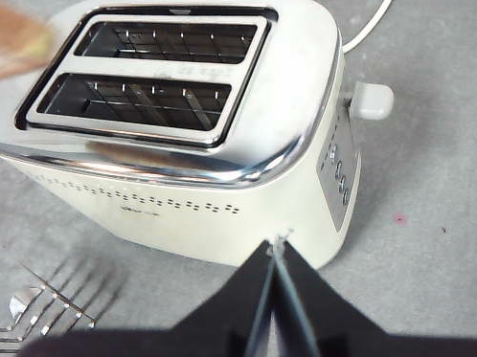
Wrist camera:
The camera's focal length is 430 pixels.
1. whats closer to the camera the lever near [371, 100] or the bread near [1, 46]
the bread
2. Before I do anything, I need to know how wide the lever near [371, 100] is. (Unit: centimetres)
~2.9 cm
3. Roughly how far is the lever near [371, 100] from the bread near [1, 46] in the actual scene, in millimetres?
~221 mm
